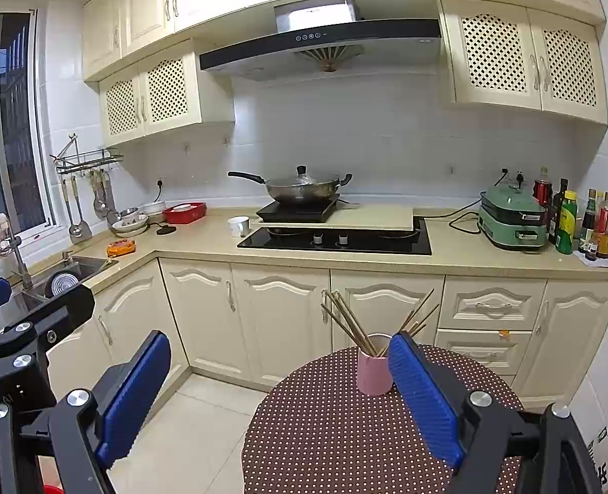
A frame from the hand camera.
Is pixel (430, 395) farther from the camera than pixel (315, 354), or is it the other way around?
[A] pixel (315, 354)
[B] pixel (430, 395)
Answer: [A] pixel (315, 354)
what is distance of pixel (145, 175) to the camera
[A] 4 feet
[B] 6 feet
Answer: [B] 6 feet
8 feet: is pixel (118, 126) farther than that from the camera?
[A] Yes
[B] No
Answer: [B] No
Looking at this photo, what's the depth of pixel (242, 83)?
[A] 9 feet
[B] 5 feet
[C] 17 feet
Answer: [B] 5 feet
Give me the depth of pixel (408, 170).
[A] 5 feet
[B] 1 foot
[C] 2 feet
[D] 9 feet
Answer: [A] 5 feet
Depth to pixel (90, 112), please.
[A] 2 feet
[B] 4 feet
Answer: [B] 4 feet
